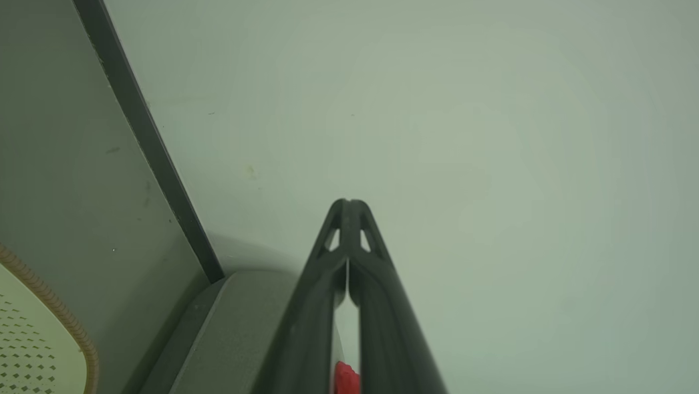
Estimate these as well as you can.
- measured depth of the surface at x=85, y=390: 36 cm
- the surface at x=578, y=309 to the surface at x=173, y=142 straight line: 101 cm
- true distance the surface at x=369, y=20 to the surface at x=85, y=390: 62 cm
